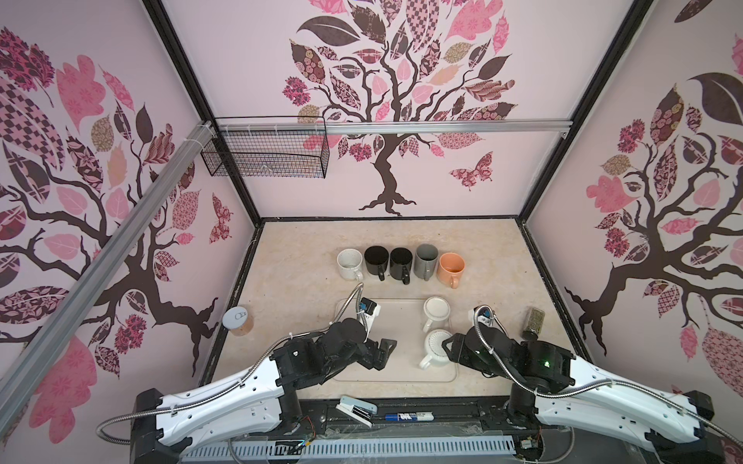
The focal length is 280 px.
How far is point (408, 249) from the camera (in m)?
1.004
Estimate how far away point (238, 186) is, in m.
1.088
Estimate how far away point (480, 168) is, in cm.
112.2
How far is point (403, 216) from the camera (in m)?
1.269
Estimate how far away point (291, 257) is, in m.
1.107
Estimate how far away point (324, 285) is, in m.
1.018
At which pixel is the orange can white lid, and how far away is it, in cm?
(237, 320), 87.8 cm
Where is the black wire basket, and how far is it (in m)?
(264, 147), 0.974 m
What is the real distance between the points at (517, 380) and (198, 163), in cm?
100.4
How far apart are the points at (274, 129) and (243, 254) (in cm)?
54.0
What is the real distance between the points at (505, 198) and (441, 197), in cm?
28.5
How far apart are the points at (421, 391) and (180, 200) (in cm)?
87.5
